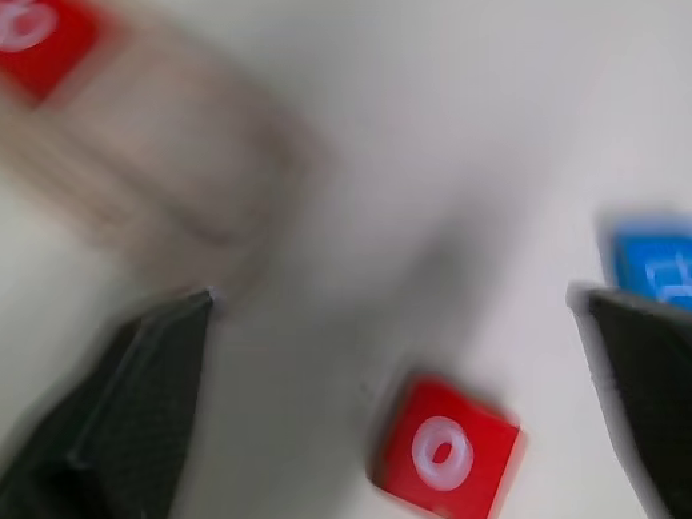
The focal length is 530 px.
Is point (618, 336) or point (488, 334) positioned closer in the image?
point (618, 336)

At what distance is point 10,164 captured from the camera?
16.1 centimetres

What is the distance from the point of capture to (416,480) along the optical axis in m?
0.14

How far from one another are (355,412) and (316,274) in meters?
0.04

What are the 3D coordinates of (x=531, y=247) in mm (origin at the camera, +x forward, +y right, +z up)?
(185, 65, 4)

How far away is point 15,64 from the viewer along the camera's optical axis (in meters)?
0.16

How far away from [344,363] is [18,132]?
0.12 meters

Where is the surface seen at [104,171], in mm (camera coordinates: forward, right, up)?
(164, -75, 27)

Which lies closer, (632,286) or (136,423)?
(136,423)

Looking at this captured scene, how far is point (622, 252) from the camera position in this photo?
0.583 feet

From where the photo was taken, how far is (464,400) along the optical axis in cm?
15.1

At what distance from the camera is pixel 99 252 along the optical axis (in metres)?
0.16

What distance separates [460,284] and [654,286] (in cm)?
6.1

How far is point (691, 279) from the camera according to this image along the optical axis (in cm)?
17.0

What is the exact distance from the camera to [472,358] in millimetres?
171

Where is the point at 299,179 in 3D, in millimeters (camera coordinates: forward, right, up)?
(176, -15, 27)

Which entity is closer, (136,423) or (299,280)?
(136,423)

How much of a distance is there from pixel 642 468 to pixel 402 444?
7.1cm

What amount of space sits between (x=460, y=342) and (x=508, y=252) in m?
0.04

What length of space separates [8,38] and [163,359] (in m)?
0.14

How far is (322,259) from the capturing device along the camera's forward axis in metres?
0.17
